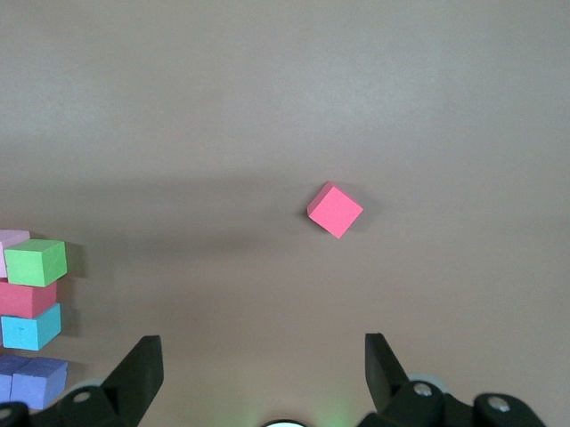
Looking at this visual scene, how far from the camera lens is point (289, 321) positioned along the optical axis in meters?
0.636

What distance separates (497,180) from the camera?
56.9cm

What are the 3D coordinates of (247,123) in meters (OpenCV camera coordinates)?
(-0.064, -0.147, 0.552)

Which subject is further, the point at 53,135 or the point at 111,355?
the point at 111,355

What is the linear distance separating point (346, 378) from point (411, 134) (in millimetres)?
468

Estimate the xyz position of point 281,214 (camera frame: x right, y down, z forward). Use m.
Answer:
(-0.009, 0.000, 0.587)

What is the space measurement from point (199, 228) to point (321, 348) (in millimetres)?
320

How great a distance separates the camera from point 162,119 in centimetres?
55.2

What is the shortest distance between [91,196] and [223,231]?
23.3 centimetres

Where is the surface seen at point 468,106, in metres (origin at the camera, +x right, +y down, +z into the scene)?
(0.286, -0.172, 0.541)

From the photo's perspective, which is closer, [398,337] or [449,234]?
[449,234]

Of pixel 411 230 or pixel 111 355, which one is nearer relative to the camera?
pixel 411 230

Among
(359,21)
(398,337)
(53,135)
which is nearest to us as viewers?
(359,21)

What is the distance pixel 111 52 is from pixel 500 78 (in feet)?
1.987

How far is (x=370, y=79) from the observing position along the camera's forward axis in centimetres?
53.4

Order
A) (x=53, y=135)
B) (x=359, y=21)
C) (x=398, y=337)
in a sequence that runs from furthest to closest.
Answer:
(x=398, y=337), (x=53, y=135), (x=359, y=21)

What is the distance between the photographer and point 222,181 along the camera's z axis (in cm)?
57.5

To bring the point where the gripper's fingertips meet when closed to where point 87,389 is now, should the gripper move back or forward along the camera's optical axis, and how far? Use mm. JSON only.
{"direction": "back", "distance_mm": 59}

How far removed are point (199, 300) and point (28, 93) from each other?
1.444ft

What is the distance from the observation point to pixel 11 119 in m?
0.554

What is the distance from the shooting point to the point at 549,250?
1.953ft

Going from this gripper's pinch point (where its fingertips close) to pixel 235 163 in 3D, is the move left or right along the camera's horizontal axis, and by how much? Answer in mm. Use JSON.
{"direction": "left", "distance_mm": 74}

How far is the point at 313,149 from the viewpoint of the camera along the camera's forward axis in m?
0.561

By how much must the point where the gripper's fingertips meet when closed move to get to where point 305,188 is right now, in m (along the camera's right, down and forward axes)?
(0.041, -0.104, 0.412)

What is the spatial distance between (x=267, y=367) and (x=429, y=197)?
1.422ft

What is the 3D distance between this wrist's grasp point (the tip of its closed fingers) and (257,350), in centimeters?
52.9

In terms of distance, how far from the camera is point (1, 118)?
554 millimetres
